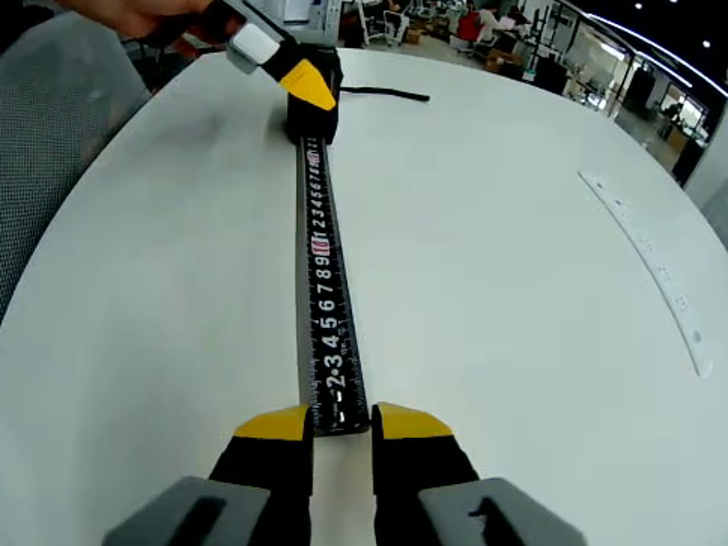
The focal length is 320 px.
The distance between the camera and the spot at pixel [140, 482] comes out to 9.2 centimetres.
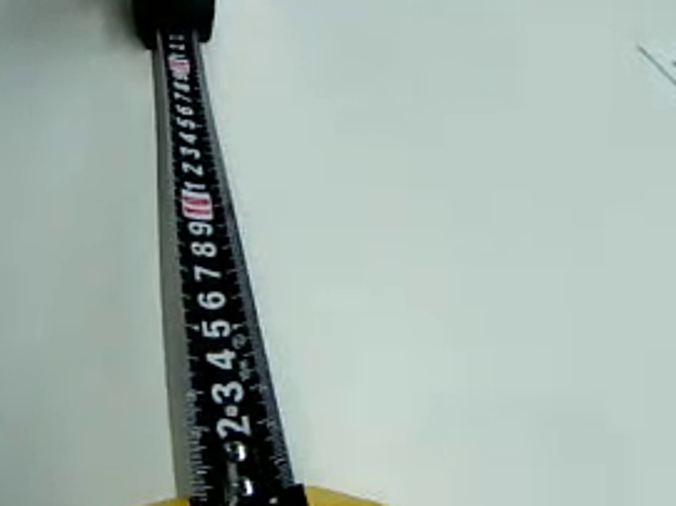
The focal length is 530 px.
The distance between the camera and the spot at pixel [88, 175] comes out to 18.9 centimetres.
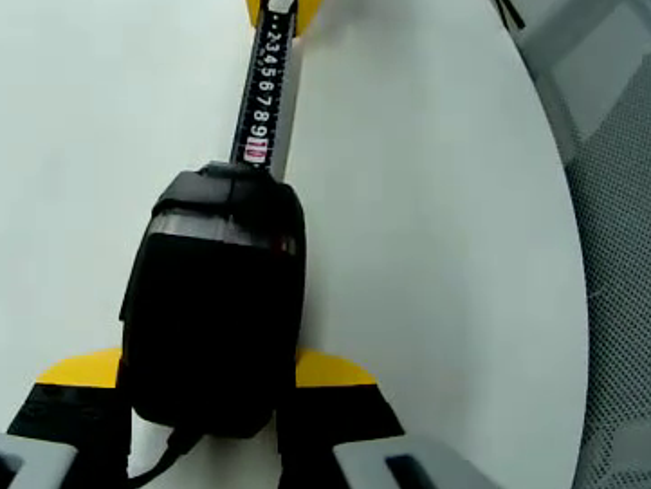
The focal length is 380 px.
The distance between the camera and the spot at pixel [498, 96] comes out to 26.1 centimetres.
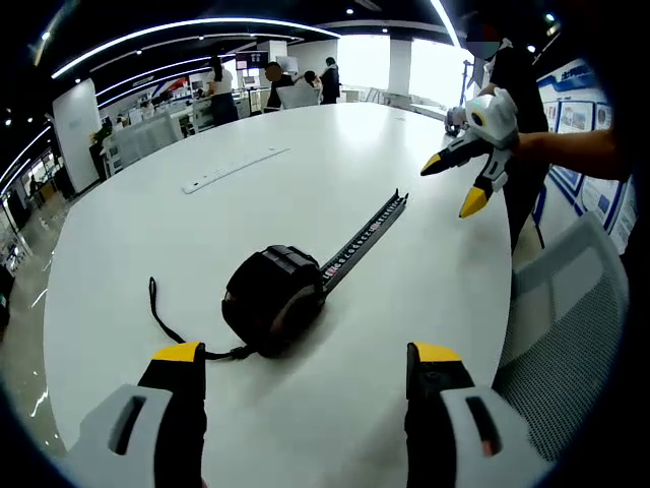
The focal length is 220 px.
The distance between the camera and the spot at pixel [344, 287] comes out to 22.9 centimetres.
